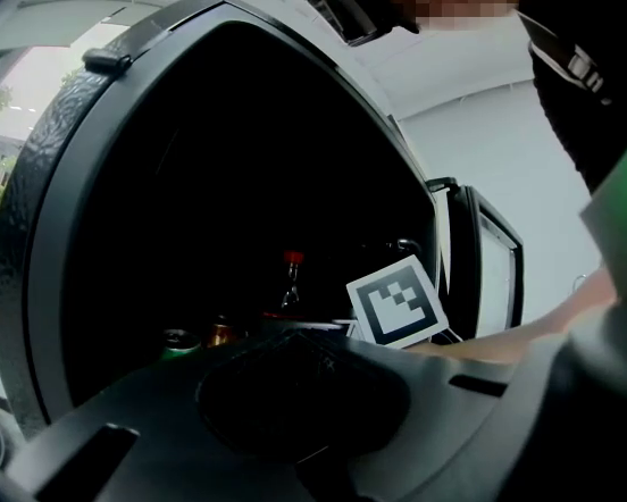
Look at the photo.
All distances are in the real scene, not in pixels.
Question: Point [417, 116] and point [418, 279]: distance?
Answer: Around 225.0 centimetres

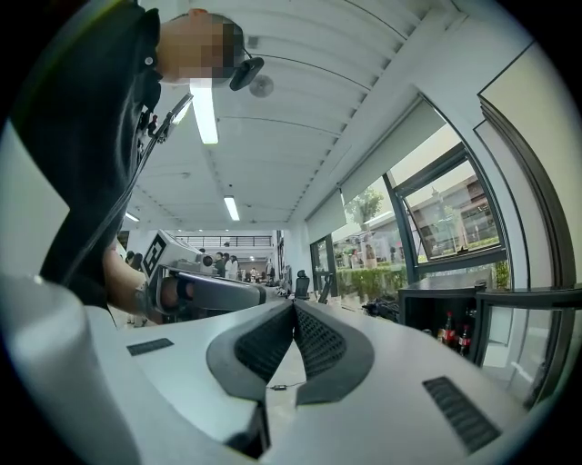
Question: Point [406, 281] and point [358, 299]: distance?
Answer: Around 94.5 centimetres

